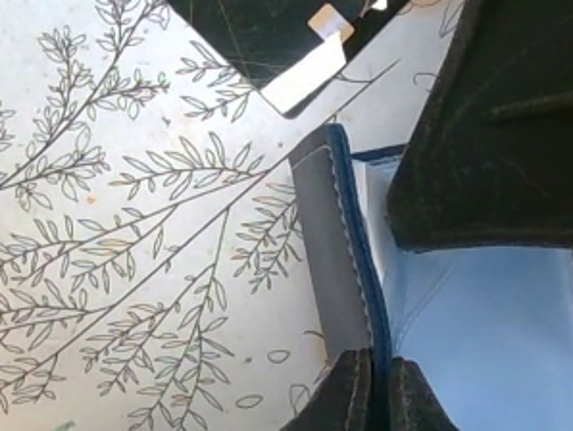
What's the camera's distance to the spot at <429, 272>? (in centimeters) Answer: Its depth is about 19.4 centimeters.
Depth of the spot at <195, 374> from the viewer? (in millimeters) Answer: Its depth is about 216 millimeters.
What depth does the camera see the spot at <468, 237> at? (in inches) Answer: About 5.5 inches from the camera.
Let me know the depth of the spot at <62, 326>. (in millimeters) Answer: I'd say 216 millimeters.
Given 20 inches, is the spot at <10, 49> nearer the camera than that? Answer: yes
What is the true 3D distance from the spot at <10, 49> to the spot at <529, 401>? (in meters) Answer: It's about 0.169 meters.
